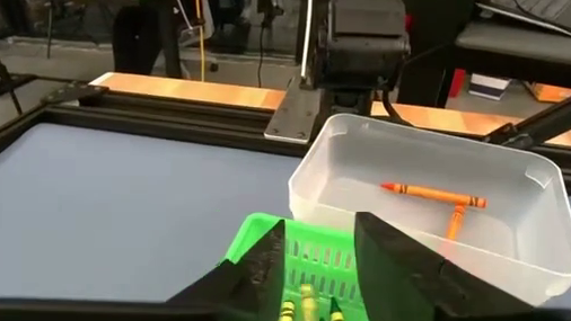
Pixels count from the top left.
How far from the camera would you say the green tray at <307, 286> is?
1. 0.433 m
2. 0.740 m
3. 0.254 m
3
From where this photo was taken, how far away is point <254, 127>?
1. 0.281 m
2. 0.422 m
2
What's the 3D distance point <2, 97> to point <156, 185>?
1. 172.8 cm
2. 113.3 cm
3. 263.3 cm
3
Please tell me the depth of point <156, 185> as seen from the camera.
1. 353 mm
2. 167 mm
1
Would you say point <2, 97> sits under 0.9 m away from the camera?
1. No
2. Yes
1
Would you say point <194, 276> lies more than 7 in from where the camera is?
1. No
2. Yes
2
